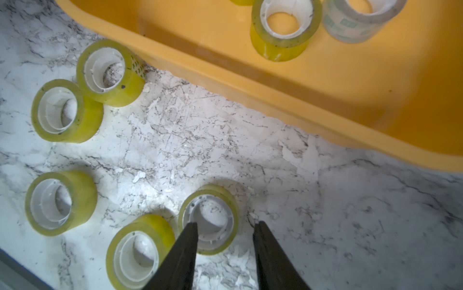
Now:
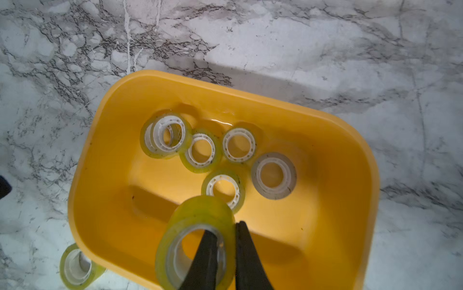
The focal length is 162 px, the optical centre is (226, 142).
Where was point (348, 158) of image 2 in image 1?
out of view
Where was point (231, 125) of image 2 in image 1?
out of view
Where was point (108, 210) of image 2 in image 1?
[109, 13]
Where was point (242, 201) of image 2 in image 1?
[313, 28]
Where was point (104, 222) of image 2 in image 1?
[101, 16]
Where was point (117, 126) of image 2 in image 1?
out of view
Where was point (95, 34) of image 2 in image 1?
out of view
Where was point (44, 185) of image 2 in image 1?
[21, 19]
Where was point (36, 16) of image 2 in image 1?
out of view
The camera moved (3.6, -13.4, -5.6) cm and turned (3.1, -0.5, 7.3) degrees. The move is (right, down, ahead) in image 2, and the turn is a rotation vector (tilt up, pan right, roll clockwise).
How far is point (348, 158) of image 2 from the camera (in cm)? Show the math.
In image 1: out of view, so can't triangulate
Estimated depth ≈ 13.9 cm
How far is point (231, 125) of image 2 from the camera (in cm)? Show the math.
In image 1: out of view, so can't triangulate
Estimated depth ≈ 20.1 cm
